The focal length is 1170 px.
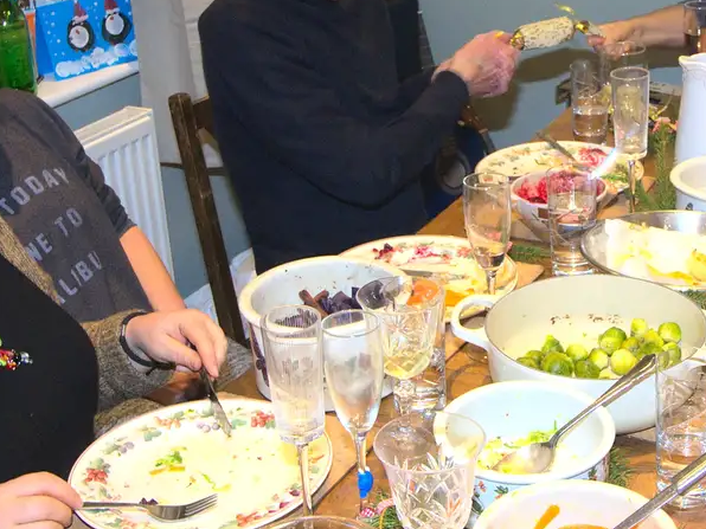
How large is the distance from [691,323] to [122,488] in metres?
0.74

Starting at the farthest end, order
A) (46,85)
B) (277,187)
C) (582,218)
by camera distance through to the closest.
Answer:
(46,85)
(277,187)
(582,218)

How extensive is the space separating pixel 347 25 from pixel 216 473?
1451mm

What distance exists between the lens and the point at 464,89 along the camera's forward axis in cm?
260

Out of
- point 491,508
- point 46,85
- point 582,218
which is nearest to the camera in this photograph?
point 491,508

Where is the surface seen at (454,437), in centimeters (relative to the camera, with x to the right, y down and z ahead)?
(11, 18, 125)

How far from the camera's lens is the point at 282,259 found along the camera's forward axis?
265 cm

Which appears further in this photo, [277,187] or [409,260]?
[277,187]

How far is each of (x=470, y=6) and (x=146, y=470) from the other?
3.21 metres

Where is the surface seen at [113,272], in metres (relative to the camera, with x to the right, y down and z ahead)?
(-0.45, 0.01, 2.30)

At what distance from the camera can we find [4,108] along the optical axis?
227 centimetres

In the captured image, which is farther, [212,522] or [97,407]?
[97,407]

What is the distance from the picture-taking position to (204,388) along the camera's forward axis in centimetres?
192

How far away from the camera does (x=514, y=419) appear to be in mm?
1396

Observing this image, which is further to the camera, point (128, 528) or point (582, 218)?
point (582, 218)

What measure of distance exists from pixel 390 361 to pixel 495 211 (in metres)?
0.38

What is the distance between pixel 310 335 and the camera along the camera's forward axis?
1.25 meters

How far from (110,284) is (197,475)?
88 centimetres

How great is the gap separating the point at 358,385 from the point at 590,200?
700 millimetres

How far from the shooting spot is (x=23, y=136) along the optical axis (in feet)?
7.38

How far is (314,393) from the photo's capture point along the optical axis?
1.28 meters

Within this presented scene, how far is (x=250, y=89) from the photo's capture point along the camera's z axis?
2491 mm

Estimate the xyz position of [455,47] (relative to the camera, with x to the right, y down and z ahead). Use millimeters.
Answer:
(396, -840, 4461)
